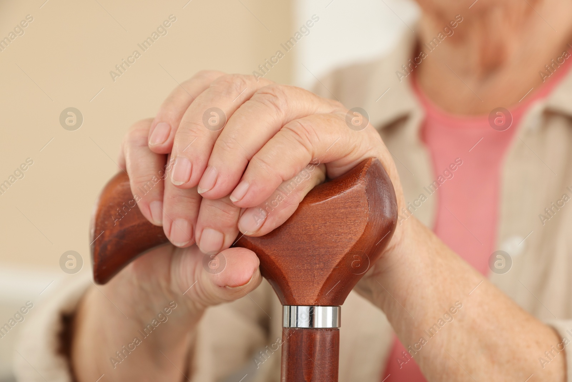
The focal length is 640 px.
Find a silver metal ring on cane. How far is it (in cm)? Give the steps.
Location: (311, 317)
Edge pixels: (284, 316), (340, 317)
Size in the image = √((340 − 284)² + (317 − 316)²) = 56 px
True size ≈ 2.2 cm
Distance from the camera = focal length × true size ÷ size in the image = 640 × 2.2 ÷ 56 = 25.1 cm
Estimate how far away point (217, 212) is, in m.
0.258
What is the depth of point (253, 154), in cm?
25.4
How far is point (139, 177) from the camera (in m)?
0.268
